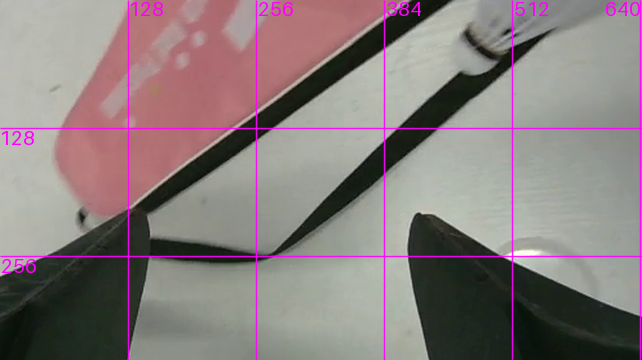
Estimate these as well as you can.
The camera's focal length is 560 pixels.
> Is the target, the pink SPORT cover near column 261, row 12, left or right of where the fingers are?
left
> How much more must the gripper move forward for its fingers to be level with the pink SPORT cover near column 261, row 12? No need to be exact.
approx. 0.24 meters
